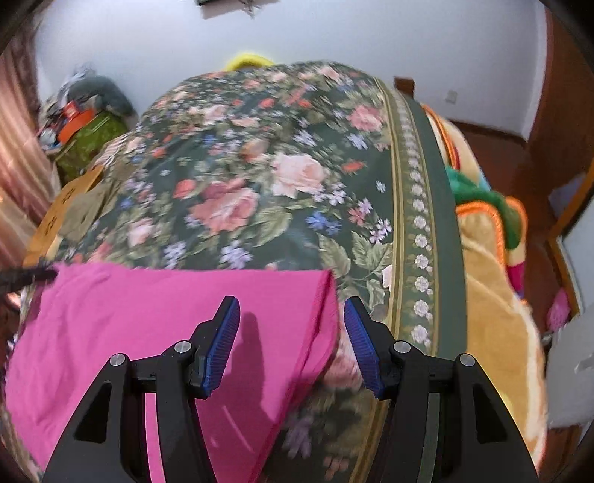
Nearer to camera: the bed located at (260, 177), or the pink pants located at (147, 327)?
the pink pants
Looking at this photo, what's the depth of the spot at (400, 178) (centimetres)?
20.5 centimetres
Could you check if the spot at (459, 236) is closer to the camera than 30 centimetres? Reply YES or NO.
YES
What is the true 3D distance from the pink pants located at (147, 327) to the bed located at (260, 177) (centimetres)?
16.8 centimetres
